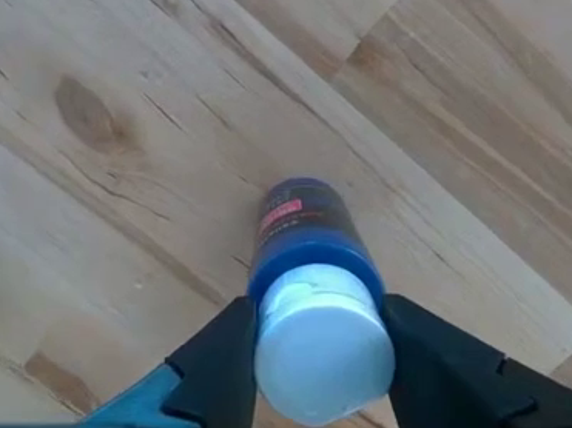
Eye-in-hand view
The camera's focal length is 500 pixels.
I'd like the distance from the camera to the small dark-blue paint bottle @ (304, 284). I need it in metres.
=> Close to 0.10 metres.
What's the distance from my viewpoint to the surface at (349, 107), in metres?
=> Roughly 0.18 metres from the viewpoint.
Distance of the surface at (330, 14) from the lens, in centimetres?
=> Around 17 centimetres.
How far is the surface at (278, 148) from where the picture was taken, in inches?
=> 7 inches or so.
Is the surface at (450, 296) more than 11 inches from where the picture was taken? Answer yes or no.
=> no
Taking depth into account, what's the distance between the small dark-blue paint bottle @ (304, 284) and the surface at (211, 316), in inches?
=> Straight line: 4 inches.
